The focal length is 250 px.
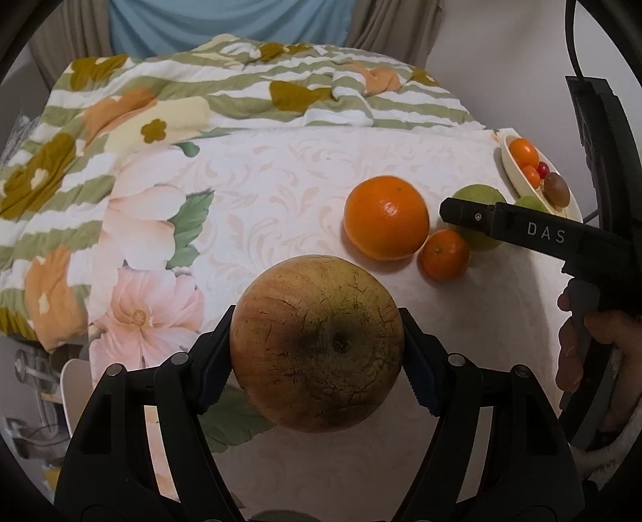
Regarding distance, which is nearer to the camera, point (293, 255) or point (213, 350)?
point (213, 350)

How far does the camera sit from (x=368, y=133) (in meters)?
0.248

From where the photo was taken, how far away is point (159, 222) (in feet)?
0.526

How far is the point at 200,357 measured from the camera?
2.80 inches

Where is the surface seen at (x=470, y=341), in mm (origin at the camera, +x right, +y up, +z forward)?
(114, -72, 150)

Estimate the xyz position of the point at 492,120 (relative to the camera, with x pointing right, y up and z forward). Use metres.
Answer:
(0.758, 0.548, 0.778)

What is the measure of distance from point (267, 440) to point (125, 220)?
7.46 inches

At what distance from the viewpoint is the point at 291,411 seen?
62 mm

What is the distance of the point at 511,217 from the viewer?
3.70 inches

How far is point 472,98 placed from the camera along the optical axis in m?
0.838

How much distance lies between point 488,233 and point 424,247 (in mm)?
48

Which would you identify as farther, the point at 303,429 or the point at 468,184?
the point at 468,184

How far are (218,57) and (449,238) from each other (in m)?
0.933

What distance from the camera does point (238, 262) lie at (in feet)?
0.513

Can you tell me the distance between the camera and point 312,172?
0.205m

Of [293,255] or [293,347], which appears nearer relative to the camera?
[293,347]

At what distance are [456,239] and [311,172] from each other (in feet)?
0.421
